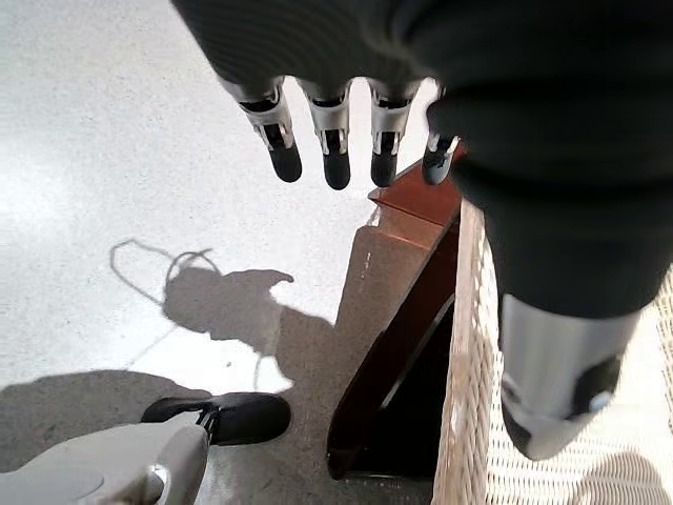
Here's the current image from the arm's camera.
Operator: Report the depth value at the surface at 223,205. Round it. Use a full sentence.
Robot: In this image, the depth of the surface at 223,205 is roughly 60 centimeters.
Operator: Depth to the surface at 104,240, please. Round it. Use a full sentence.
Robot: Seen from the camera, the surface at 104,240 lies at a depth of 53 centimeters.
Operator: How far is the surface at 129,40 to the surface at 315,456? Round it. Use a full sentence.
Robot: Going straight from the surface at 129,40 to the surface at 315,456 covers 83 centimeters.
